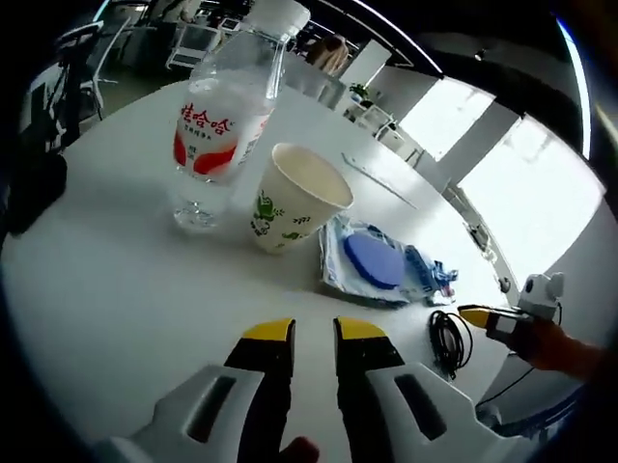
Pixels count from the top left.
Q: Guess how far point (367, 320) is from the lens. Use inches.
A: 7.7in.
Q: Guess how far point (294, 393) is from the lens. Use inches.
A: 4.4in.
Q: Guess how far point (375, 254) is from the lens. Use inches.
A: 10.1in.
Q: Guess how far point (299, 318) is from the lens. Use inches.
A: 6.2in.
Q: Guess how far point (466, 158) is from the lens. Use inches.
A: 91.3in.
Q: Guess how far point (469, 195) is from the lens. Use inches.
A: 88.5in.
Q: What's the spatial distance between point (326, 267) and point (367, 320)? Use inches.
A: 3.0in.
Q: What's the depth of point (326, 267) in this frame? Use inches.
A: 7.5in.
